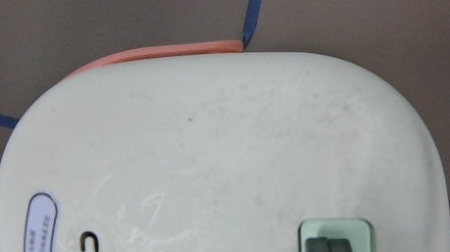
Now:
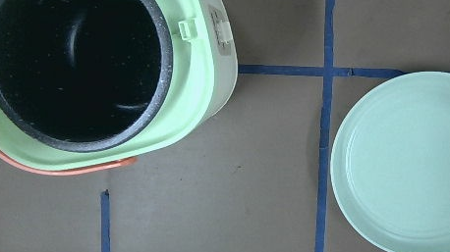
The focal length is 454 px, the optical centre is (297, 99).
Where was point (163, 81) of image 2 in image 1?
out of view
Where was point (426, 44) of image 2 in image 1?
out of view
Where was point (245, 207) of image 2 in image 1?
out of view
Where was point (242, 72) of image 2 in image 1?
hidden
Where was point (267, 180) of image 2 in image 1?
out of view
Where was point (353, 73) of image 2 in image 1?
out of view
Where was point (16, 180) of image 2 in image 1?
out of view
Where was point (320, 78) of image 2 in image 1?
out of view
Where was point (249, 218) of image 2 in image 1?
out of view
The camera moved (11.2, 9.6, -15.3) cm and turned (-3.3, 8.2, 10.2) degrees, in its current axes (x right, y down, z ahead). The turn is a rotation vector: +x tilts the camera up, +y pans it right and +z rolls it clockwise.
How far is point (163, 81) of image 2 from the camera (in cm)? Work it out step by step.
In image 1: out of view, so can't triangulate
Estimated depth ~ 32.1 cm
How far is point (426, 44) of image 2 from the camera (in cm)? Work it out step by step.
In image 1: out of view, so can't triangulate
Estimated depth ~ 48.7 cm
